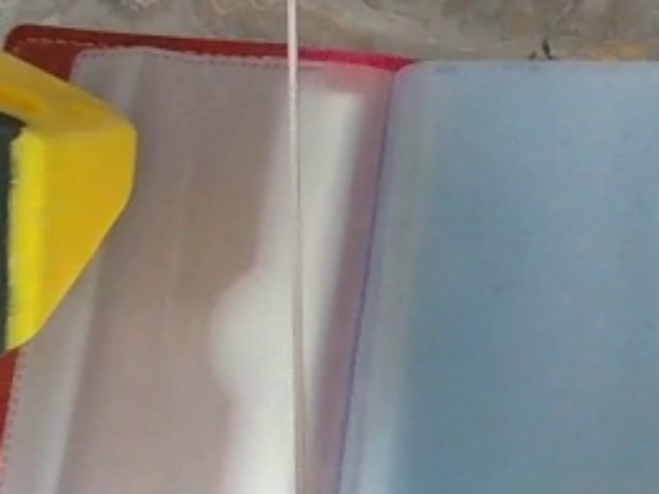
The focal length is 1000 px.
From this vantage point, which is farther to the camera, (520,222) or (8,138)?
(520,222)

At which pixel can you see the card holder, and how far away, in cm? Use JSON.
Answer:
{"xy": [596, 317], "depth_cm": 14.6}

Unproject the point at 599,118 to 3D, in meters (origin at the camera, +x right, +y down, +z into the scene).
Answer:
(0.040, -0.019, 0.148)

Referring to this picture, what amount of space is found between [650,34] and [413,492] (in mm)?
82

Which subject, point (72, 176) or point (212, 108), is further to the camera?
point (212, 108)

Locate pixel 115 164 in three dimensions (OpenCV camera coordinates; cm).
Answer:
(-3.5, -1.4, 16.0)

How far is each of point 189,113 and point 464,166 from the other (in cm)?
5.4

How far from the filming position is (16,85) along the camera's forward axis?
15.1 centimetres

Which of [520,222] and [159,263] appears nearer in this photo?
[520,222]

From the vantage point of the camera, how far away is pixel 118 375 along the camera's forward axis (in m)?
0.177

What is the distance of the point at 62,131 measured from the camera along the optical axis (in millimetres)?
141

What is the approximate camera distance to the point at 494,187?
0.154 m

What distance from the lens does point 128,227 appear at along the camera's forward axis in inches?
7.14

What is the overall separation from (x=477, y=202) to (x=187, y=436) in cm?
6.4

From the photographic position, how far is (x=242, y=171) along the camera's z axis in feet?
0.579

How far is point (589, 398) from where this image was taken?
14.5 centimetres

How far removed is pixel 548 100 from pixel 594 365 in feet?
0.131

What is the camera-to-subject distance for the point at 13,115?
137 mm
